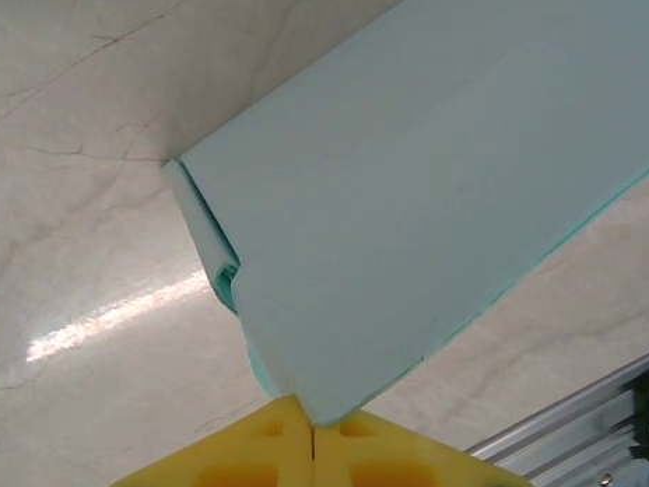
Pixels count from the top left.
- camera to the spot at pixel (80, 442) distance pls
I need it in cm. Digits only.
= 22.4
- Estimate the real-world distance between the spot at pixel (146, 214) and the paper box seen at (472, 151). I need it in cm. Digits only.
= 13.3
- What's the depth to the paper box seen at (472, 151)? I need it in cm. Digits only.
= 10.6
- How far back from the lens is the spot at pixel (463, 255)? I need it in cm. Digits only.
= 9.5
- Which is at a greater distance from the camera, the spot at pixel (28, 189) or the spot at pixel (348, 286)?
= spot at pixel (28, 189)
- How far away does the spot at pixel (526, 416) sit from the point where this was shot? I need it in cm. Digits only.
= 32.0
- Report the depth value at the spot at pixel (372, 10). I need it in cm. Digits only.
= 20.2
